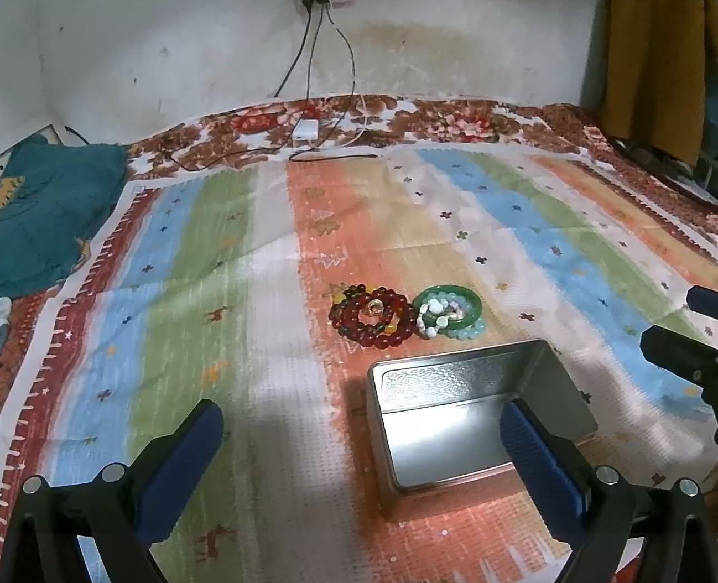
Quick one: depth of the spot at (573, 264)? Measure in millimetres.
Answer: 429mm
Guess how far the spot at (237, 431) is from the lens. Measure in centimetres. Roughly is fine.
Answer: 24cm
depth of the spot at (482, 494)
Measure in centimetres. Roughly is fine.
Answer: 18cm
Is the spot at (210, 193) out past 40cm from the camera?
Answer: yes
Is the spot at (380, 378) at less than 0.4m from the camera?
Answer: yes
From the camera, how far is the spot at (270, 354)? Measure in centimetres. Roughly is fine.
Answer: 31cm
